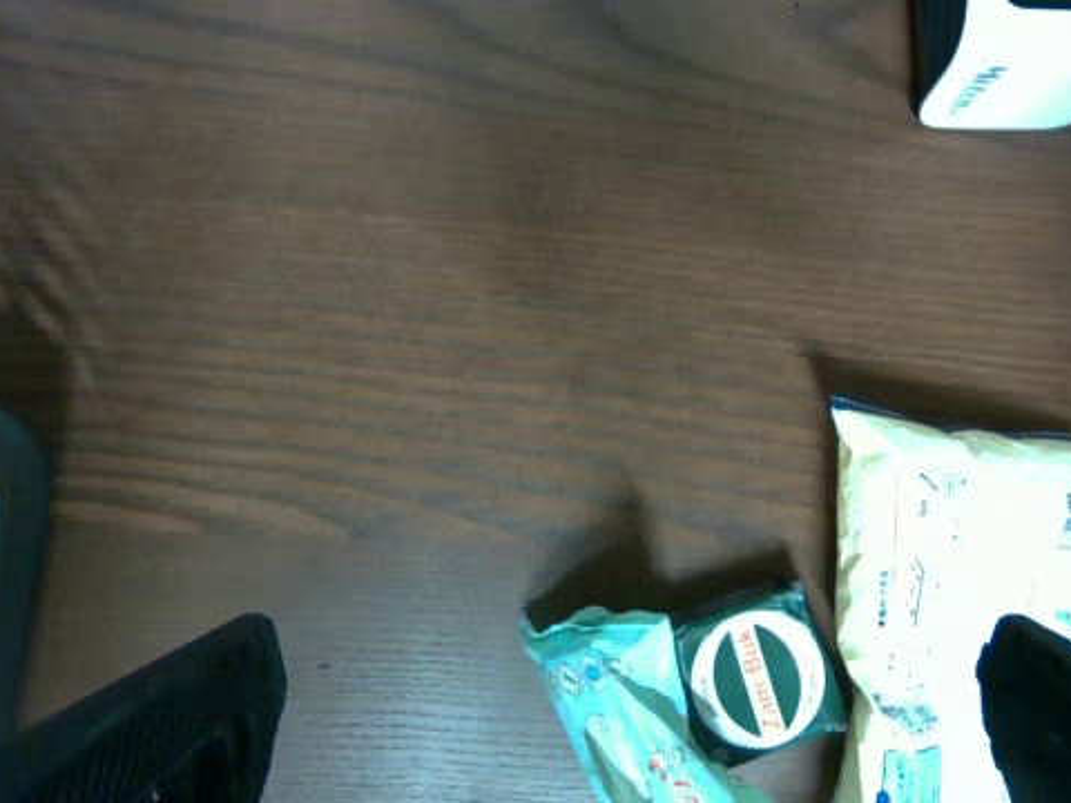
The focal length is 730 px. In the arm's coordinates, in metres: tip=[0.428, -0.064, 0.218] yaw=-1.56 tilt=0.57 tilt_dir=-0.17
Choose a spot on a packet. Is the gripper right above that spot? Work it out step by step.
Packet: pixel (973, 516)
Spot straight below the gripper: (563, 534)
Offset right in the picture: about 0.155 m
Offset up in the picture: about 0.011 m
Picture right, in the arm's axes = (cos(yaw), sin(yaw)) = (cos(-1.56), sin(-1.56)) = (0.011, -1.000)
Picture up, in the arm's axes = (-sin(yaw), cos(yaw)) = (1.000, 0.011)
Move = offset right * picture right + offset up * picture up = 0.155 * (0.011, -1.000) + 0.011 * (1.000, 0.011) = (0.013, -0.155) m
New position = tip + move = (0.428, -0.064) + (0.013, -0.155) = (0.441, -0.219) m
Length of the move = sqrt(0.013^2 + (-0.155)^2) = 0.156 m
Lined up (within 0.02 m)? 0.156 >= 0.02, so no
